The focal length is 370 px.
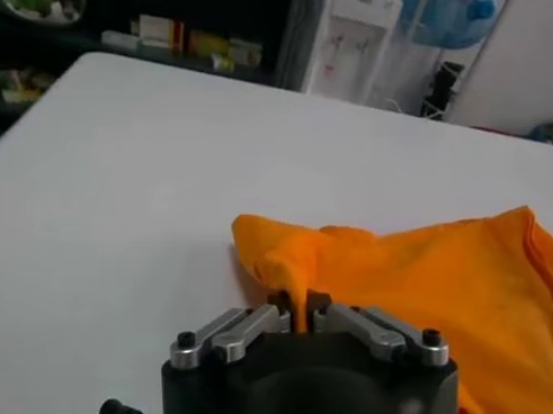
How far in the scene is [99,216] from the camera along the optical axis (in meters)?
0.276

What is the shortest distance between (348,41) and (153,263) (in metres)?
1.379

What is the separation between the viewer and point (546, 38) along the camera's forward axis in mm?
1847

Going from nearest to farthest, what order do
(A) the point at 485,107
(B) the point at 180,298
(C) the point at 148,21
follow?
(B) the point at 180,298 < (C) the point at 148,21 < (A) the point at 485,107

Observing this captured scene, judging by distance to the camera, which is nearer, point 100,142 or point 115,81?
point 100,142

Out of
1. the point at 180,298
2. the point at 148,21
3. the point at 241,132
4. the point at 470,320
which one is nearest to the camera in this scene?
the point at 180,298

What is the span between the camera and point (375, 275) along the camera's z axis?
280mm

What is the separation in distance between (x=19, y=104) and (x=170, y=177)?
1.637 meters

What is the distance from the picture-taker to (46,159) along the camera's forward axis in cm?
31.1

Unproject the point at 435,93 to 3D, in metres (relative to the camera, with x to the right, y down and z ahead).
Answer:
(0.790, -0.561, 1.847)

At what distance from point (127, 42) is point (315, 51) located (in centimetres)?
73.7

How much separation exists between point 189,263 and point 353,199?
18.8cm

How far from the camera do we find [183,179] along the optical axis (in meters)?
0.335

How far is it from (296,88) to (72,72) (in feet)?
3.920

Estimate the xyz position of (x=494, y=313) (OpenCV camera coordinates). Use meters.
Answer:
(0.165, 0.080, 0.277)

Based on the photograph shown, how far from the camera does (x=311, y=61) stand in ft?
4.703

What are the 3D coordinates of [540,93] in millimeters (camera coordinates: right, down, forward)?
(1453, -622, 2040)

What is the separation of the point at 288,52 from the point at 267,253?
1.507 metres

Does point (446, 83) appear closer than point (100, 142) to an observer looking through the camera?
No

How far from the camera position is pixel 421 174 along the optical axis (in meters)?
0.461

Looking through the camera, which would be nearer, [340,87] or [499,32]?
[340,87]

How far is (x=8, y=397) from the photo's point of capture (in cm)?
17.1

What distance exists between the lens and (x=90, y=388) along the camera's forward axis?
18.3 cm
